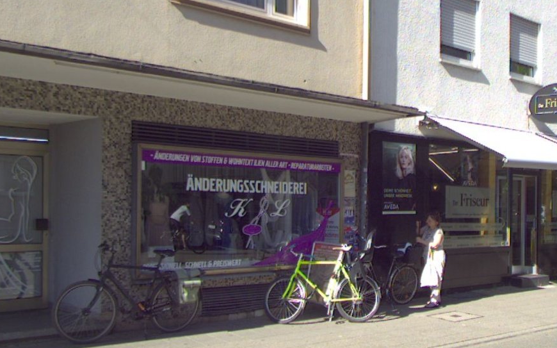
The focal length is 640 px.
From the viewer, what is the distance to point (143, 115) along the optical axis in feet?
27.0

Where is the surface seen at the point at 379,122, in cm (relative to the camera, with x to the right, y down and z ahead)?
(172, -83, 1067)

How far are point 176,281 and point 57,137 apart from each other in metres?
2.68

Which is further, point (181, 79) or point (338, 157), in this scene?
point (338, 157)

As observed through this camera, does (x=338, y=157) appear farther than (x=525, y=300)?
No

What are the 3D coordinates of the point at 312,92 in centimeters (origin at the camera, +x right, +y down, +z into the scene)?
(45, -102, 834)

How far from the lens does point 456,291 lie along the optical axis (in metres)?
11.6

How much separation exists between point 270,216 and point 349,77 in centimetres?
252

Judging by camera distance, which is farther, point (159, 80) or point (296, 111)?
point (296, 111)

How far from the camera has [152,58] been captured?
328 inches

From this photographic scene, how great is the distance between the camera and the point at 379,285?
8916mm

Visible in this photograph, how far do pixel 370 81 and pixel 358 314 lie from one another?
12.5 ft

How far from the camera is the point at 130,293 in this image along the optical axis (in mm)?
7599

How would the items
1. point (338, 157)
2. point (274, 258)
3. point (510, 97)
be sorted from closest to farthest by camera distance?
point (274, 258) < point (338, 157) < point (510, 97)

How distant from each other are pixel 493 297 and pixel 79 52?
784 centimetres

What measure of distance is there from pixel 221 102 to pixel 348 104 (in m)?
1.78

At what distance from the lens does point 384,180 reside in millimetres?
10461

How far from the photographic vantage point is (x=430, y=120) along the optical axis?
11352 millimetres

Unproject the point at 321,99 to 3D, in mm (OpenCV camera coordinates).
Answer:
(592, -973, 8653)

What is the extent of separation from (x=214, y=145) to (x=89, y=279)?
7.80ft

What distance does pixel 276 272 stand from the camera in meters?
9.27

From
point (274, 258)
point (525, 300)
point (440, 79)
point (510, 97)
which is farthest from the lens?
point (510, 97)

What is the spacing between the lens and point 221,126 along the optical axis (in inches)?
348
